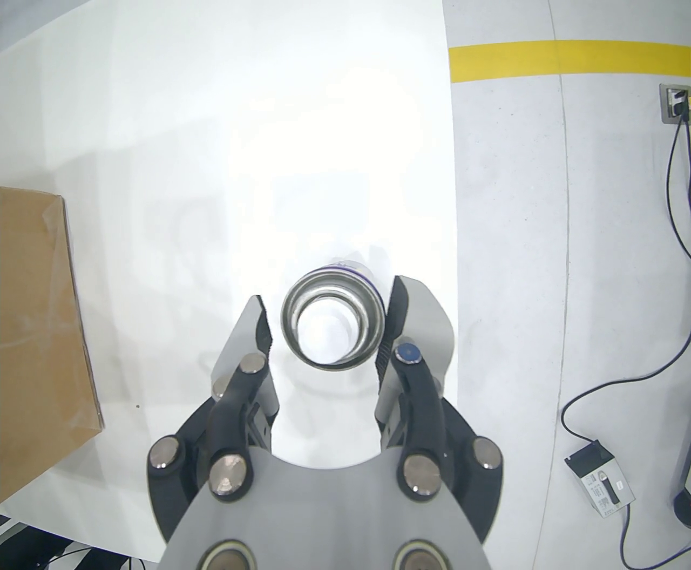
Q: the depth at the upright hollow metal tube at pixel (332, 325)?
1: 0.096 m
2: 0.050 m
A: 1
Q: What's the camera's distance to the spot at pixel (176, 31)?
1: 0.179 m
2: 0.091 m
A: 1
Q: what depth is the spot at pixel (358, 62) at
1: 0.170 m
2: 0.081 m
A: 1
